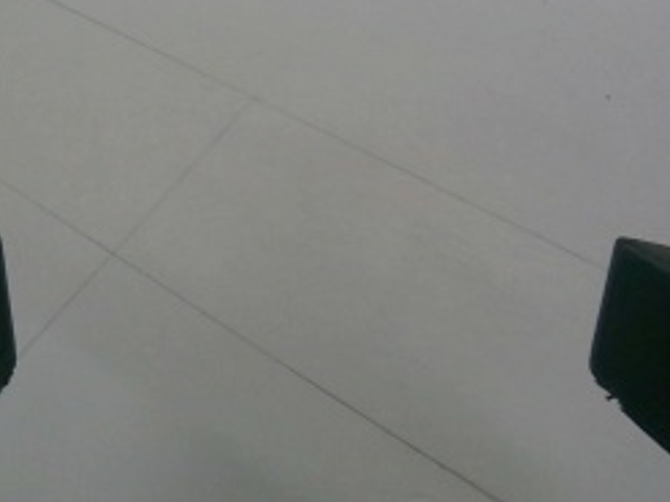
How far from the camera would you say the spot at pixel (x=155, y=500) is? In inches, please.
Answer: 6.8 inches
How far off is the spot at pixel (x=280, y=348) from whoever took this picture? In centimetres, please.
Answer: 19.8 centimetres
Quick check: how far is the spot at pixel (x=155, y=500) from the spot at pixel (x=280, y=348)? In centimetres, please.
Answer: 6.0 centimetres
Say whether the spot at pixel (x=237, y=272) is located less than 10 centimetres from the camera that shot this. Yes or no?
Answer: no
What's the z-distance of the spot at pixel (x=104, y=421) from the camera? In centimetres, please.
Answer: 18.0 centimetres
